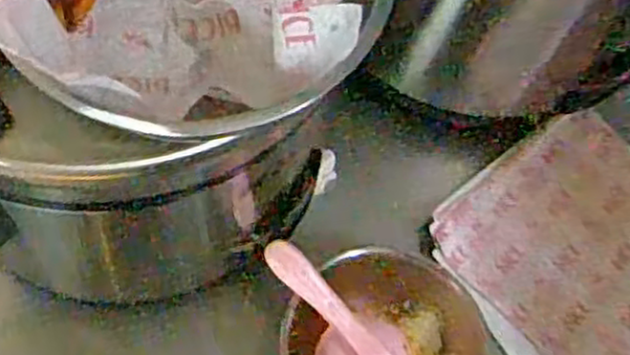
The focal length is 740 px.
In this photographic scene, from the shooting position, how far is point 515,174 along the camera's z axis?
0.842 m

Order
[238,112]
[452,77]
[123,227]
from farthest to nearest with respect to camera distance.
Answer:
[452,77] → [123,227] → [238,112]

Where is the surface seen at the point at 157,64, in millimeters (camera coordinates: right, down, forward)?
(-94, -67, 429)

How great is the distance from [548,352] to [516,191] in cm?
17.2

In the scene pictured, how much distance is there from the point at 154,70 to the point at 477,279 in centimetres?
49.4

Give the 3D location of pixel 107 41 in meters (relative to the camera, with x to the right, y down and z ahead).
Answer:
(-0.123, -0.081, 0.426)

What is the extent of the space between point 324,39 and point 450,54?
47.1 centimetres

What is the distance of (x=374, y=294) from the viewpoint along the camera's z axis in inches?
29.65

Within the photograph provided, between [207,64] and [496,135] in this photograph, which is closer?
[207,64]

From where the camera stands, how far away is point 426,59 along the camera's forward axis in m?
0.835

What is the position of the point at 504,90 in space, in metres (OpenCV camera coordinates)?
(0.200, -0.094, 0.832)

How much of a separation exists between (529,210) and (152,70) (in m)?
0.535

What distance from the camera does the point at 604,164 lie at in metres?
0.882

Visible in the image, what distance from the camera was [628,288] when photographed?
2.751 feet

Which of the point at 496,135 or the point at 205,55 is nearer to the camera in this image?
the point at 205,55

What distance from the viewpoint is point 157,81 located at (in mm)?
423

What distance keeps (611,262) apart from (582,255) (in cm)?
3.2

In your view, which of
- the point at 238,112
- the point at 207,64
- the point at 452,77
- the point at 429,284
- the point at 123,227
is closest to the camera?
the point at 238,112

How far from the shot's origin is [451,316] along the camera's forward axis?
2.503ft

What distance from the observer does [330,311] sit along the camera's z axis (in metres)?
0.674

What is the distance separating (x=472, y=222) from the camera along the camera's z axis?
32.37 inches

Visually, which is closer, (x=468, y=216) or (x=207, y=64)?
(x=207, y=64)

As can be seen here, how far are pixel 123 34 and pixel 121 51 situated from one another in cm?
1.2
